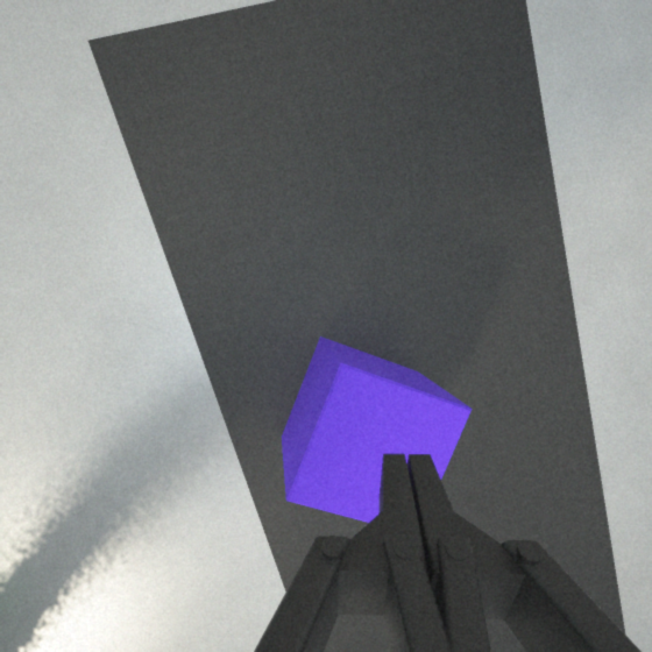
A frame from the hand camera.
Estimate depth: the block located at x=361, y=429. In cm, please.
14.9cm

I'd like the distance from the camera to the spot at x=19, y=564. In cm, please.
19.7cm

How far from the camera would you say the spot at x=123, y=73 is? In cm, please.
17.1cm

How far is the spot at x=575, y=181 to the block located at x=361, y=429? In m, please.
0.189m

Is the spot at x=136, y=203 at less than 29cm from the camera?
Yep

